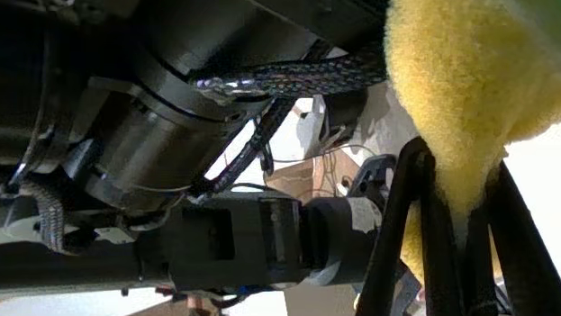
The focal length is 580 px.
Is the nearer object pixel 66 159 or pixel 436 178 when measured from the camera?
pixel 436 178

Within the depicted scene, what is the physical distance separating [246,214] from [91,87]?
334mm

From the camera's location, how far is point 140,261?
0.467 metres

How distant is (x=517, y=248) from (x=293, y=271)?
413 millimetres

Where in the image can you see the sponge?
(473, 77)

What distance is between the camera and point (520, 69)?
10.5 centimetres

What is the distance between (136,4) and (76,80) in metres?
0.027

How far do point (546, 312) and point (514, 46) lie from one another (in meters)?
0.049

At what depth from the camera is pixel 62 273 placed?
0.452 m

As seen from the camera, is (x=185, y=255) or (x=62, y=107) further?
(x=185, y=255)

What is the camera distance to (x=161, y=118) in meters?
0.175

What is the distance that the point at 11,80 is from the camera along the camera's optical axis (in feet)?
0.517

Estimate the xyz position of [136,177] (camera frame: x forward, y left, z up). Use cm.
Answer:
(19.5, 4.4, -0.7)

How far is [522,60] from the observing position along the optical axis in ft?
0.345

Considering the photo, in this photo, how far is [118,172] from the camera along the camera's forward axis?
7.61 inches

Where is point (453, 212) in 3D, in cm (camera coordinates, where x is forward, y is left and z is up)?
(10.9, -3.3, -1.1)

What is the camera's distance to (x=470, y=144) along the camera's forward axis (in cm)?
10.3
